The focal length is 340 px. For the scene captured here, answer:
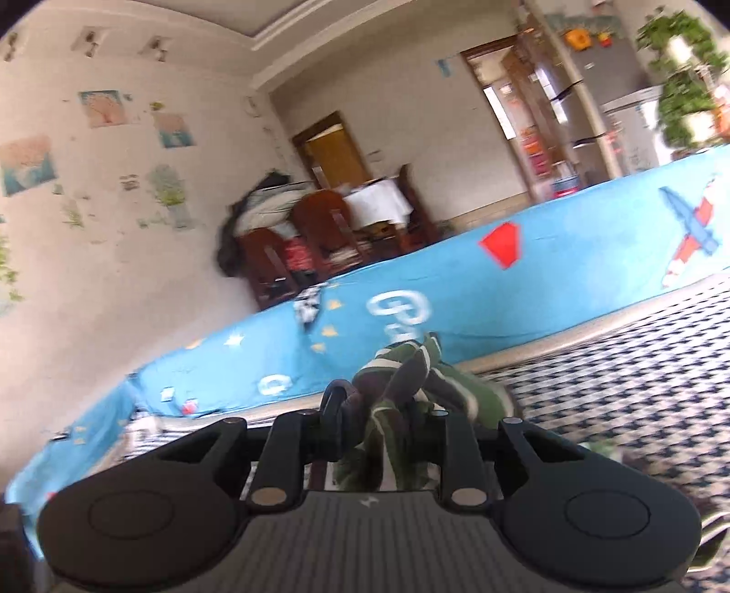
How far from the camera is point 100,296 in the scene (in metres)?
1.184

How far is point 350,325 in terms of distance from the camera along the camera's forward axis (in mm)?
545

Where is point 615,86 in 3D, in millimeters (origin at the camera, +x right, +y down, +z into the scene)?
(1536, -1429, 1310)

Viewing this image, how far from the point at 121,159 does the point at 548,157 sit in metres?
4.398

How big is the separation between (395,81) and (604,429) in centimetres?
445.0

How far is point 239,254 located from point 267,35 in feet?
7.191

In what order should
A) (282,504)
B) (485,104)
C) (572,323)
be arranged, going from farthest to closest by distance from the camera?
(485,104)
(572,323)
(282,504)

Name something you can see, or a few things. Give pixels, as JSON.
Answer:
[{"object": "striped garment", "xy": [401, 387]}]

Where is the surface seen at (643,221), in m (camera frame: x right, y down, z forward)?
(0.382, -0.132, 0.343)

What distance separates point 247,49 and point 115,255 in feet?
7.710

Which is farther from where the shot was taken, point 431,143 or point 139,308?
point 431,143

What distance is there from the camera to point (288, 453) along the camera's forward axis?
72 mm

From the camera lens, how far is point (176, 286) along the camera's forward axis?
1.630 m

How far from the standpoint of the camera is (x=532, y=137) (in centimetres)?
350.9

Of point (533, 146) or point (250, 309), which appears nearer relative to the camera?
point (250, 309)

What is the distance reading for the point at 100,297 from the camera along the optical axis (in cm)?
118.3

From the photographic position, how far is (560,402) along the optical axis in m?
0.318

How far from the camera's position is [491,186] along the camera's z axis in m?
3.693
